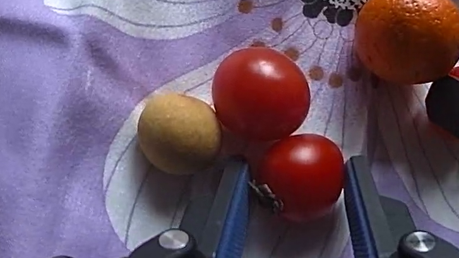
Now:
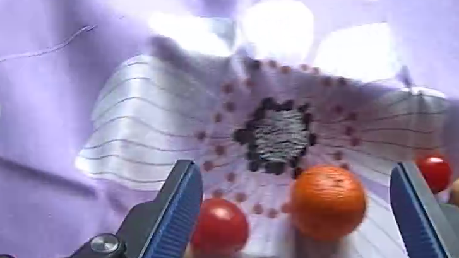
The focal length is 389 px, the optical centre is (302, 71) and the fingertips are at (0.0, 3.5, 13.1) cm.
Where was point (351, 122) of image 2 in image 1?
out of view
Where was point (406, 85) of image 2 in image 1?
out of view
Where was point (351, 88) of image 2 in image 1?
out of view
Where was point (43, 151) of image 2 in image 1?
out of view
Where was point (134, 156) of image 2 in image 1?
out of view
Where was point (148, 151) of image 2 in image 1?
out of view
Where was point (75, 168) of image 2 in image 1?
[43, 5]
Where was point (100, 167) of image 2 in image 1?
out of view
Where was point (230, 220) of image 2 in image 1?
[283, 80]
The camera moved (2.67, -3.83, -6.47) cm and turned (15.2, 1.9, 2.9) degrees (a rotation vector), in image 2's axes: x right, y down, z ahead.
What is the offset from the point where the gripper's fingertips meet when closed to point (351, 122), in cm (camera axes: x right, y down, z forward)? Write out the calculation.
Match in image 1: out of view, so can't triangulate
Depth by eye: about 25.0 cm
Right of the camera = (x - centre x) * depth / focal length = (351 - 302) * 25.0 / 389 = 3.1 cm
Down from the camera = (y - centre y) * depth / focal length = (122 - 71) * 25.0 / 389 = 3.3 cm
From the fingertips = (right, down, depth) - fingertips = (3.1, 3.3, 25.0) - (0.0, 3.5, 13.1) = (3.1, -0.2, 11.9) cm
Between the fingers? no
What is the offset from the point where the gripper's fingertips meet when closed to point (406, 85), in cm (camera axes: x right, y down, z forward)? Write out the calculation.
Match in image 1: out of view, so can't triangulate
Depth by eye: about 26.2 cm
Right of the camera: about 7.2 cm
Down from the camera: about 1.0 cm
From the fingertips = (right, down, depth) - fingertips = (7.2, 1.0, 26.2) - (0.0, 3.5, 13.1) = (7.2, -2.5, 13.1) cm
Between the fingers? no
